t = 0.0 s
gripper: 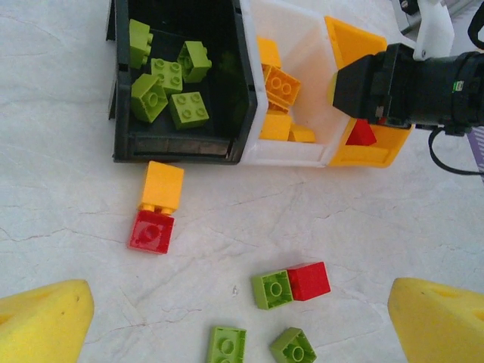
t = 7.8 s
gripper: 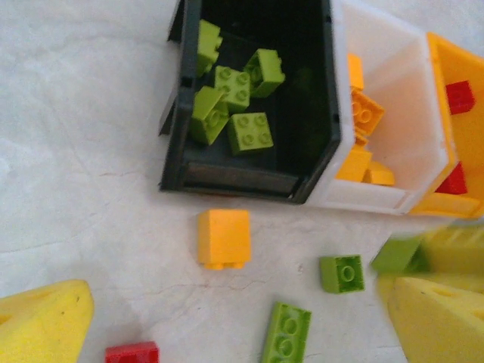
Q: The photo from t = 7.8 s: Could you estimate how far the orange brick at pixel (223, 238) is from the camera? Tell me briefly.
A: Somewhere near 212 millimeters.
